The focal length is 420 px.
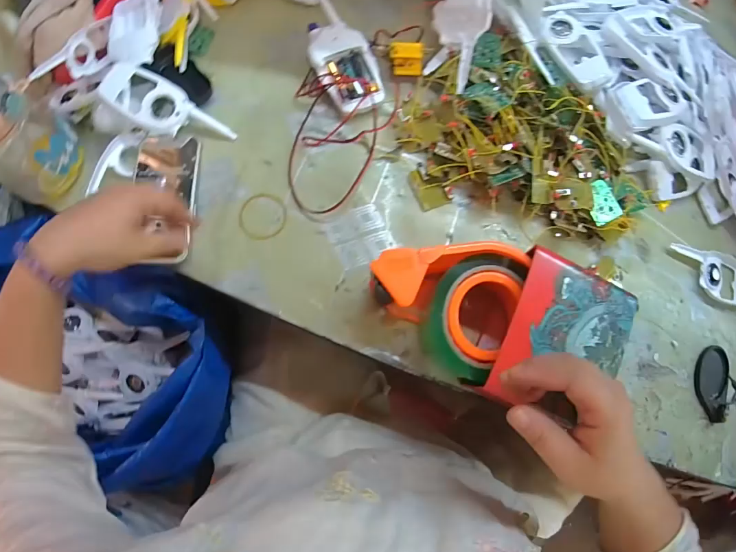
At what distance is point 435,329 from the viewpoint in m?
0.335

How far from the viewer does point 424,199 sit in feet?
1.344

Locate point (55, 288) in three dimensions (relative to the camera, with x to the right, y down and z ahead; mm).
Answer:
(-213, 11, 234)

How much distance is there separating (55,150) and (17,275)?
22.2cm

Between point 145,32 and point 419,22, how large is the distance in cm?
33.5

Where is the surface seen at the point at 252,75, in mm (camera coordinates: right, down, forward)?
(-130, -240, 449)

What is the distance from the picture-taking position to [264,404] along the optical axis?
48.7cm

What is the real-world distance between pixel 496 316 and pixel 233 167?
30.7cm

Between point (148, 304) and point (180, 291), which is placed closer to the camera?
point (148, 304)

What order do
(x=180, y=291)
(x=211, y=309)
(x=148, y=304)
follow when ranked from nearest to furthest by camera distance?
(x=148, y=304)
(x=180, y=291)
(x=211, y=309)

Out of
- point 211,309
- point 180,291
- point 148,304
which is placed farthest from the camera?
point 211,309

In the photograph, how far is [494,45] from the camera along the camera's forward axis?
42.8cm

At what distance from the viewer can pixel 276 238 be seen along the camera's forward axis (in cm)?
40.7

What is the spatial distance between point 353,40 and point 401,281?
0.270m

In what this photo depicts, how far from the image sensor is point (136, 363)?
0.463 metres

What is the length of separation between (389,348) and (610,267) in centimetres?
25.7

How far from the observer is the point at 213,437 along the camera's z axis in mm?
477

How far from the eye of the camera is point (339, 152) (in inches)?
16.68

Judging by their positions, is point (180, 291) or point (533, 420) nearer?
point (533, 420)

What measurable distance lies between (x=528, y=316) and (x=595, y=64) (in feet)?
1.005

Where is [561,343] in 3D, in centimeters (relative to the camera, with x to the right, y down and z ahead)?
(15.0, 5.1, 29.7)

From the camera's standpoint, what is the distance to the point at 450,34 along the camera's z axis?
0.401 meters
